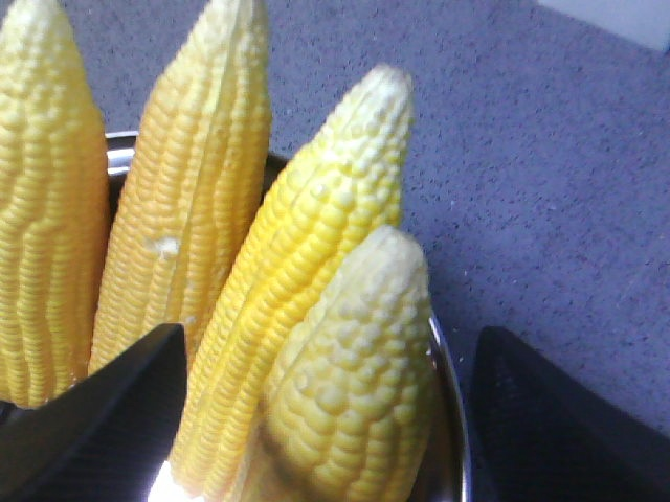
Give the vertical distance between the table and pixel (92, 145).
It's 17.1 cm up.
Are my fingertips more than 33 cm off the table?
nope
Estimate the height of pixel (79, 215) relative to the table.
Its height is 15.4 cm.
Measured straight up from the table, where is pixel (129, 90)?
It's 0.0 cm up.
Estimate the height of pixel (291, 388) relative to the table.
Its height is 17.9 cm.
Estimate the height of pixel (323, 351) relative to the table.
It's 18.9 cm up.
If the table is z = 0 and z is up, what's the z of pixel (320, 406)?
It's 18.3 cm up.
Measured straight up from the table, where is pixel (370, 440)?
It's 17.8 cm up.
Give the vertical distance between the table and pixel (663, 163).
Its height is 0.0 cm.
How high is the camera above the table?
It's 29.8 cm up.
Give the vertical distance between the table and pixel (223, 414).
It's 12.1 cm up.
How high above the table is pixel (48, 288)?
Its height is 13.5 cm.
